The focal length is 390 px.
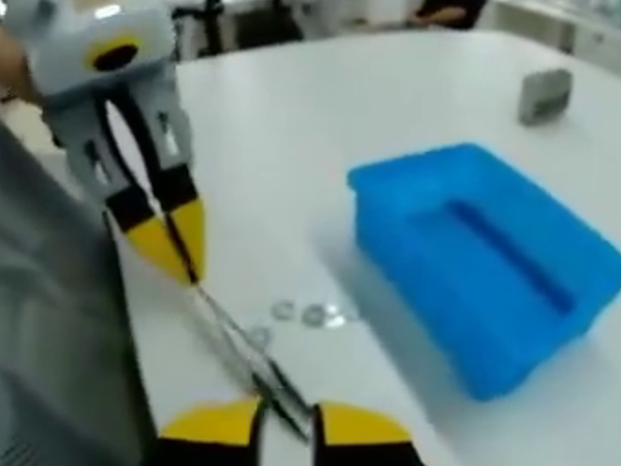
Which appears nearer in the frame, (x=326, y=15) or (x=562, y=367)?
(x=562, y=367)

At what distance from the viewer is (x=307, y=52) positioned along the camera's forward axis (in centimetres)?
72.8

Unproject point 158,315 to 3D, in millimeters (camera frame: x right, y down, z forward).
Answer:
(-95, 53, 231)

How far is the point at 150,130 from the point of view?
0.199 meters

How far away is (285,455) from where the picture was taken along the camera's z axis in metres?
0.166

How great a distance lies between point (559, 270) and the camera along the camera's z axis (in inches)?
9.08

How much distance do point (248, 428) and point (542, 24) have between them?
12.735 ft

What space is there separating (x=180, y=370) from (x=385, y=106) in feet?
1.356

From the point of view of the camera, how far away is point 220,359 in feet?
0.684

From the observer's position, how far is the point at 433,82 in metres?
0.577

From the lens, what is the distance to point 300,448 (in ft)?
0.554

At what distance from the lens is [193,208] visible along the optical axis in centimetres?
21.6

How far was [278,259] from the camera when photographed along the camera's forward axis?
27.1 cm

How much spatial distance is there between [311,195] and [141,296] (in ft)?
0.534

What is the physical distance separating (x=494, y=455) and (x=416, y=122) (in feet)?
1.245

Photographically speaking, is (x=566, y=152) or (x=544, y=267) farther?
(x=566, y=152)

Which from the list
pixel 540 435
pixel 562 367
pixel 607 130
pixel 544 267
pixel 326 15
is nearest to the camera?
pixel 540 435

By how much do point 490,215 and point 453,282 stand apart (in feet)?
0.428

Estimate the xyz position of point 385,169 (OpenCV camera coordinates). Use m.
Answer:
(0.052, -0.044, 0.266)

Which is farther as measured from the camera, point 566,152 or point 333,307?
point 566,152

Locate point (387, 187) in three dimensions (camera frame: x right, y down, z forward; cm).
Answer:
(5.5, -3.2, 27.4)

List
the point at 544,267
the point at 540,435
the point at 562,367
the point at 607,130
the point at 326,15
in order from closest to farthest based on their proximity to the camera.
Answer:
the point at 540,435 → the point at 562,367 → the point at 544,267 → the point at 607,130 → the point at 326,15

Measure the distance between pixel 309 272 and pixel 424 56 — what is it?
0.631 m
